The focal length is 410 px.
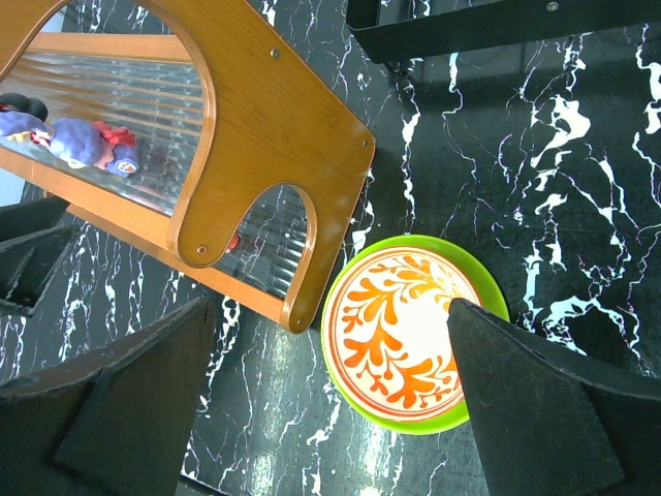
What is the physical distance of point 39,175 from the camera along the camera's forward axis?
0.354m

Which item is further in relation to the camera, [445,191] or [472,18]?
[445,191]

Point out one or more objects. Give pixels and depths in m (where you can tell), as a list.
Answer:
- orange-patterned bowl (398,331): 0.315 m
- shelf (279,124): 0.263 m
- green plate (413,241)

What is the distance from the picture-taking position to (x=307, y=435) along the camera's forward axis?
1.169 feet

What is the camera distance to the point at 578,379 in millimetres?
72

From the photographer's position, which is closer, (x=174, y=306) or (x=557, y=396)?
(x=557, y=396)

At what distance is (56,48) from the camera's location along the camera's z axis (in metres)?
0.391

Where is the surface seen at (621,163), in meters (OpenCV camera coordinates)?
(0.199, -0.061, 0.277)

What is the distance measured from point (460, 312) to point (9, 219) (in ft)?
1.441

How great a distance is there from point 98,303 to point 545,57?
0.581m

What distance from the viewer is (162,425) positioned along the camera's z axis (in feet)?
0.336

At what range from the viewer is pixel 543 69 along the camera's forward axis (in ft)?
1.030

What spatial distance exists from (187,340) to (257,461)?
0.310m

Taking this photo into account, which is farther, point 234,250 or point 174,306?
point 174,306

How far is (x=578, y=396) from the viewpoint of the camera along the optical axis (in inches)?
2.69

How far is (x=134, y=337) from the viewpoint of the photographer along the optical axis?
10.2 cm

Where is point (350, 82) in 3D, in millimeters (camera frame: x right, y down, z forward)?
(16, -171, 404)

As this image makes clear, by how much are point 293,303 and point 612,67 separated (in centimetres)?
30.0
